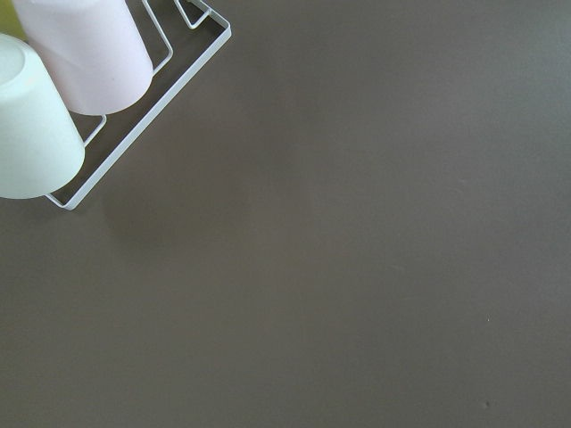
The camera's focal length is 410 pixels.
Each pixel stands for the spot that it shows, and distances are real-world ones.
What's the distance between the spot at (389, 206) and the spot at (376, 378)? 0.153 m
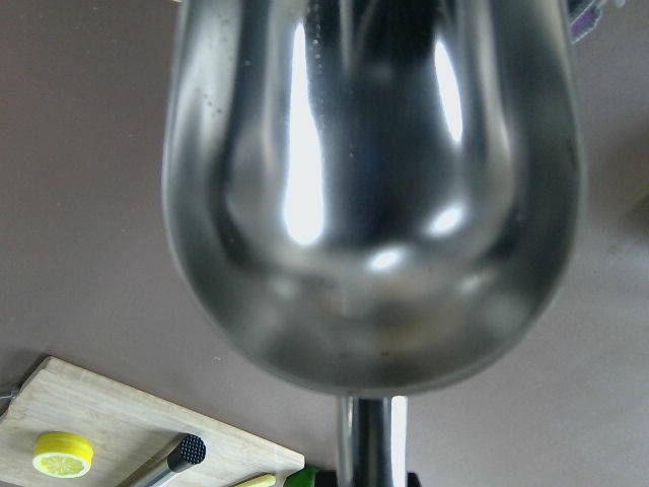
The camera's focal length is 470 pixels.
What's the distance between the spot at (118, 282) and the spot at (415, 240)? 0.342 m
